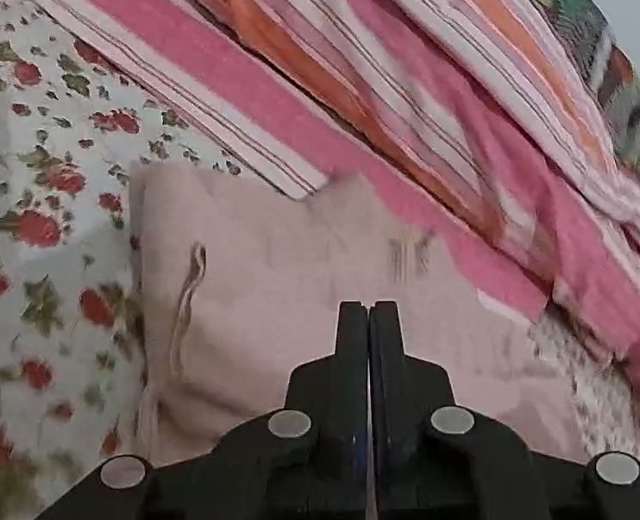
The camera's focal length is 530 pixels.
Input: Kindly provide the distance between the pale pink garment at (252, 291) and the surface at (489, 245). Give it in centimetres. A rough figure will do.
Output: 35
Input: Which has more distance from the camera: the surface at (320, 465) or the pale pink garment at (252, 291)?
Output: pale pink garment at (252, 291)
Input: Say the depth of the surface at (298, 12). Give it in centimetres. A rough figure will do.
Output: 39
